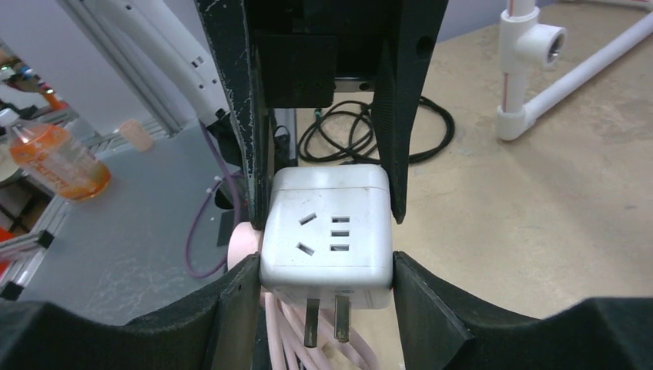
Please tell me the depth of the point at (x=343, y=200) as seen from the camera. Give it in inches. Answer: 5.7 inches
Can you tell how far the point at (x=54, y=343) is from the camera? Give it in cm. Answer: 3.3 centimeters
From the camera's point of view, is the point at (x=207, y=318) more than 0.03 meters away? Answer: yes
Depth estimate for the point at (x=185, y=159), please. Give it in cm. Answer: 68.5 centimeters
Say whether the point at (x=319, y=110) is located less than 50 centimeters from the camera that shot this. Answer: no
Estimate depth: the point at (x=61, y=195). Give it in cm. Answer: 68.4 centimeters
